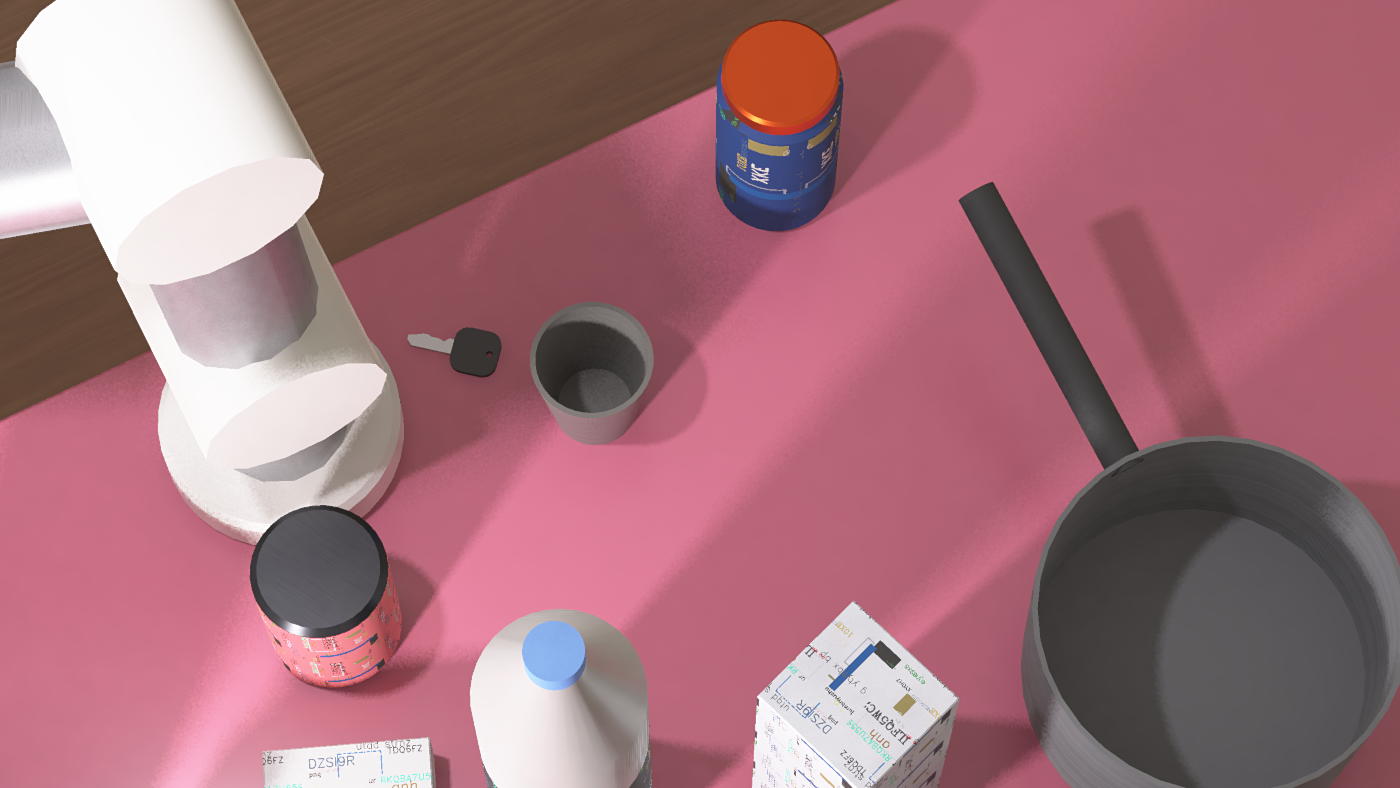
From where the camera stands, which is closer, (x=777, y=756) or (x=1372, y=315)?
(x=777, y=756)

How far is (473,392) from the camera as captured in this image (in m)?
2.233

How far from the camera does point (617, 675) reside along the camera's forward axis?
1909 mm

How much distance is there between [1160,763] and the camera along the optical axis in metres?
2.156

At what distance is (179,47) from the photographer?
1750 mm

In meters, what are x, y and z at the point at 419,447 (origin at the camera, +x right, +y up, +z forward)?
(-0.159, -0.030, 2.222)

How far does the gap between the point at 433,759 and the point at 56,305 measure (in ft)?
2.957

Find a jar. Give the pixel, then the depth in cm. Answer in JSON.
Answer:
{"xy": [778, 125], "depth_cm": 212.3}

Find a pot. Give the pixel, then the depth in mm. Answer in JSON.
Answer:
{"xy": [1195, 593], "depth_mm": 2189}

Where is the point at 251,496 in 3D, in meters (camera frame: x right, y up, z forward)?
(-0.249, -0.057, 2.175)

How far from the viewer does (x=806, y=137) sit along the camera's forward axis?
214.0 cm

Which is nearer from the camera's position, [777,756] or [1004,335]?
[777,756]

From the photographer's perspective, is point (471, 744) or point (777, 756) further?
point (471, 744)

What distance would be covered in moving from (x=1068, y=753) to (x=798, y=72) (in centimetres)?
39.7

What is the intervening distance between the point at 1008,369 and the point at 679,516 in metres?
0.208

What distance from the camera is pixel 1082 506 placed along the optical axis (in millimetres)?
2113

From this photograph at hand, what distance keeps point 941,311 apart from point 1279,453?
0.241 metres

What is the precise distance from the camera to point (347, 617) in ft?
6.804

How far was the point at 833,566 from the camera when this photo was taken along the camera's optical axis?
2.198m
